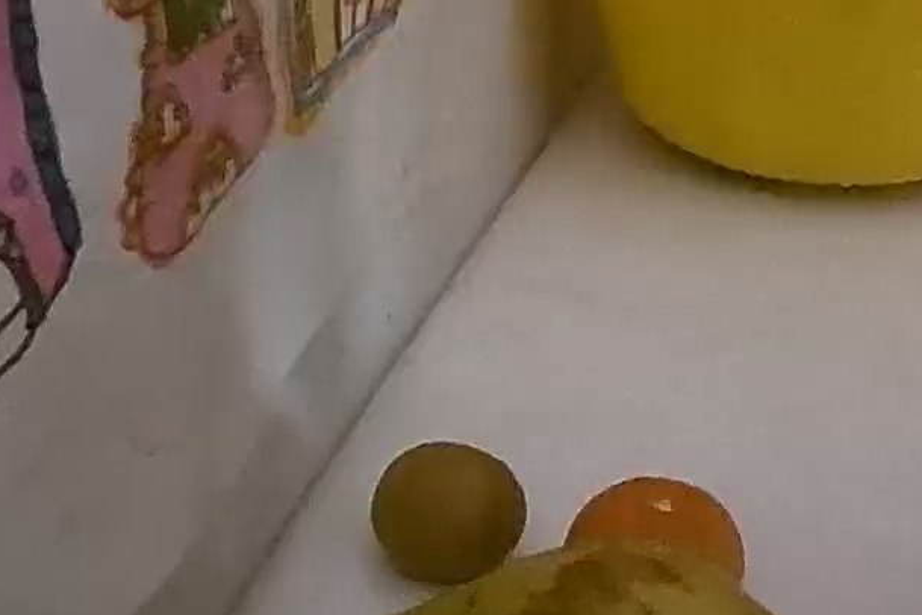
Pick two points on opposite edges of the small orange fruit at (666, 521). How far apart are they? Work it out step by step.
Actual size ≈ 2.9 cm
Edges: (586, 504), (740, 537)
Apparent size = √((740 - 586)² + (537 - 504)²) = 157 px
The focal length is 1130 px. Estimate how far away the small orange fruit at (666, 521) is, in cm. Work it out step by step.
Depth = focal length × actual size / apparent size = 1130 × 2.9 / 157 = 20.9 cm
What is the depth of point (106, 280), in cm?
14.0
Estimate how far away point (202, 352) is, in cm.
16.7
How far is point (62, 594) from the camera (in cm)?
13.7
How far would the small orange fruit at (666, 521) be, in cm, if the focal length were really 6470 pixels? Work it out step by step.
Depth = focal length × actual size / apparent size = 6470 × 2.9 / 157 = 119.5 cm
